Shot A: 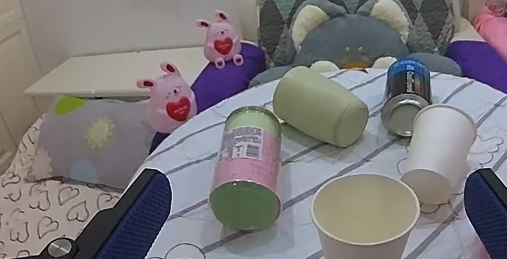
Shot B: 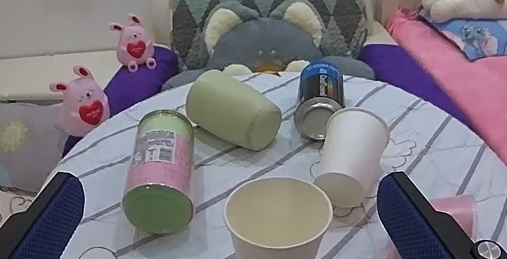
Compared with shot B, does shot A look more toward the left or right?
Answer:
Left.
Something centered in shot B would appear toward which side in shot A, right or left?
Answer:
Right.
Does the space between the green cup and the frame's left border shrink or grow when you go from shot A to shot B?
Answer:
Shrink.
